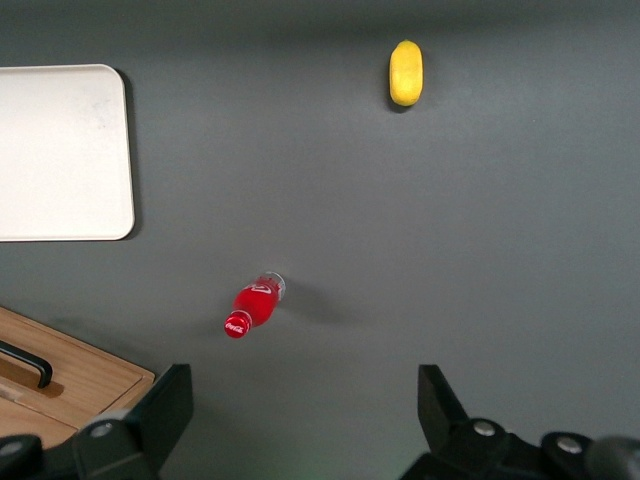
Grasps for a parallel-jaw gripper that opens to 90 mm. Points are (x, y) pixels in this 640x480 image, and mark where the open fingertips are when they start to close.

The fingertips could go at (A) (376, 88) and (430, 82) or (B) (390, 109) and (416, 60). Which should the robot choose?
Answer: A

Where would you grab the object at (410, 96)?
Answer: [[382, 76], [424, 75]]

